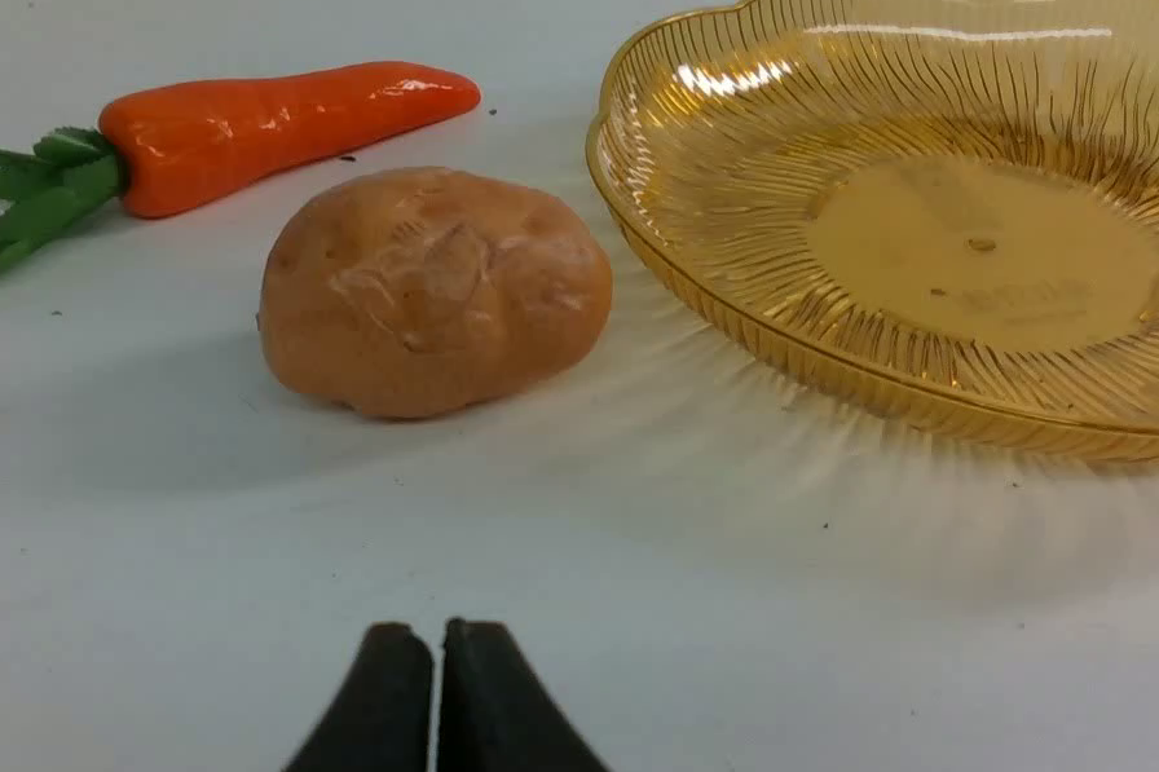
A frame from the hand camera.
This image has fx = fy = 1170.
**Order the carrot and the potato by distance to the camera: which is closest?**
potato

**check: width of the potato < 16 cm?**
yes

